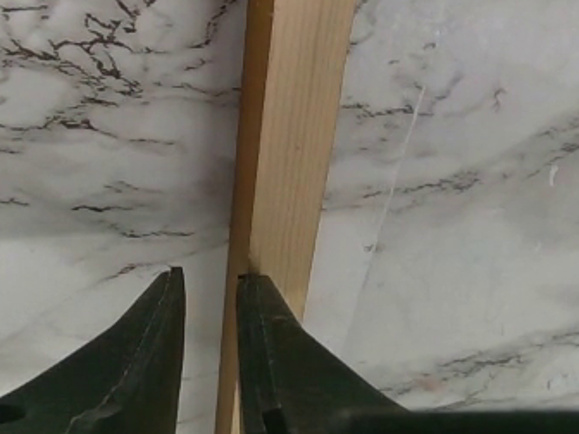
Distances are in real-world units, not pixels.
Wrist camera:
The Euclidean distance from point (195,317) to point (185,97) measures 3 in.
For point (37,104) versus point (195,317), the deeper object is point (195,317).
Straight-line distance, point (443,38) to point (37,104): 4 in.
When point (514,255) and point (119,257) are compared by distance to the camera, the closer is point (119,257).
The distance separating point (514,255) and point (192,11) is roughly 5 in.
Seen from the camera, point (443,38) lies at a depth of 6 in.
